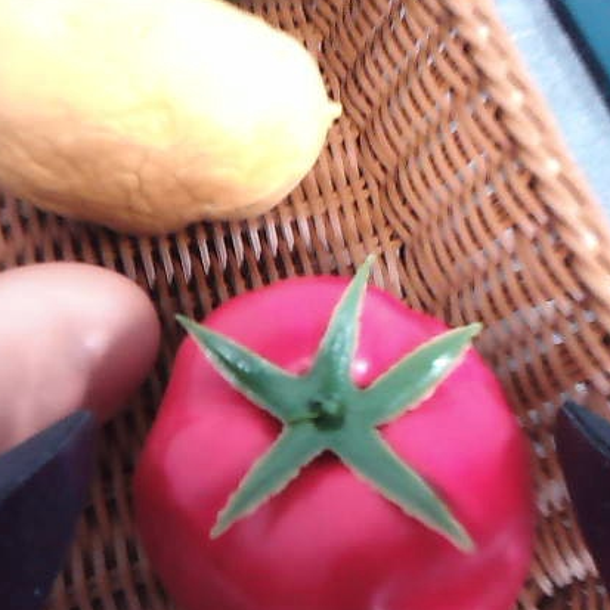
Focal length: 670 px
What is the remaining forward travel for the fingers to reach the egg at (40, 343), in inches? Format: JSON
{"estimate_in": 1.2}
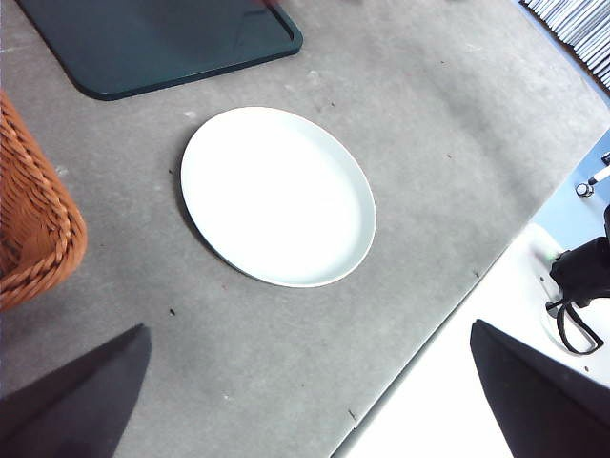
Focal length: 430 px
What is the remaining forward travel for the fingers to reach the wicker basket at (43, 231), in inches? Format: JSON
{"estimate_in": 5.5}
